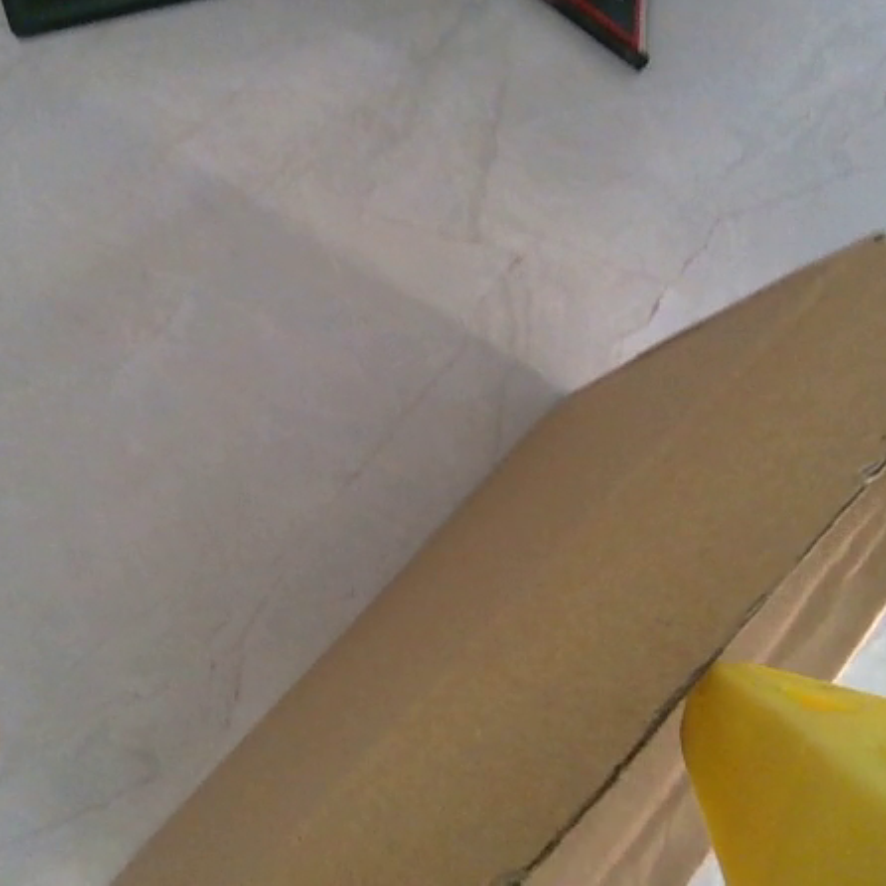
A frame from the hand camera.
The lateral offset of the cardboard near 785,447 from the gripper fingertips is 6.5 centimeters to the right.
